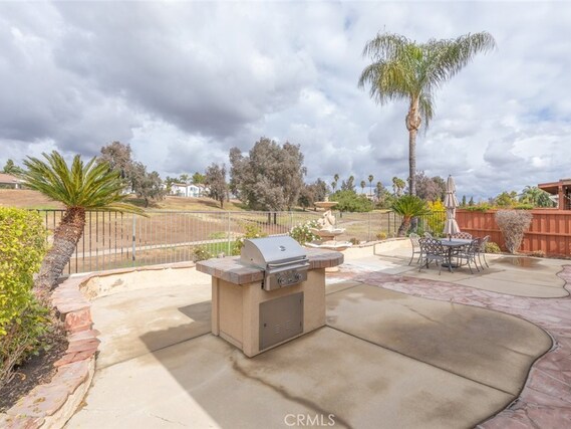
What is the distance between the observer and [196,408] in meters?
2.36

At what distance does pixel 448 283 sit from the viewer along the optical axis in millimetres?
6431

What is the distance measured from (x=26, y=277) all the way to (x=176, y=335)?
187 cm

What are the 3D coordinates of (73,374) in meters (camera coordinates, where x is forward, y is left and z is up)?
(2.42, 1.79, -1.35)

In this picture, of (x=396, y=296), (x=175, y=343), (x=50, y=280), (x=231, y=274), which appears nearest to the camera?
(x=231, y=274)

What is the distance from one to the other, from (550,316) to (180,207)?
132ft

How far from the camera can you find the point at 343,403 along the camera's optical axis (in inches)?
95.0

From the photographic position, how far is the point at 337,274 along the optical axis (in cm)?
739

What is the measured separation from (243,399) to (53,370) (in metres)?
1.77

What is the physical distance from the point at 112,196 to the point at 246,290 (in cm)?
361

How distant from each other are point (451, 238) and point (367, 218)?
180 inches

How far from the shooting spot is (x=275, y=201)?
3156 cm

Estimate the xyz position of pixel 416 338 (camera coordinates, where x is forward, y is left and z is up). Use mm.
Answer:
(3659, -1718, -1607)

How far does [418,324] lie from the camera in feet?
13.5

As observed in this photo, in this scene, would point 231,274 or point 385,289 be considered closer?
point 231,274

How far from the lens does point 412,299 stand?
5266 millimetres

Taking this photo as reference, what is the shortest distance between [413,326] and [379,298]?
1.29 meters

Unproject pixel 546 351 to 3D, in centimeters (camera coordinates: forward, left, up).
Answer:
(329, -308, -161)

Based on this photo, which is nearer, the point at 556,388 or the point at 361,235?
the point at 556,388

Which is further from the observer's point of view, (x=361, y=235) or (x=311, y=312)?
(x=361, y=235)

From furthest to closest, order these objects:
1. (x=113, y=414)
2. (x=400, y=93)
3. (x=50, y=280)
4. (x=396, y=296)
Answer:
(x=400, y=93) > (x=396, y=296) > (x=50, y=280) > (x=113, y=414)

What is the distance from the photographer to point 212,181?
148ft

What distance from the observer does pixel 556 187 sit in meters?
14.2
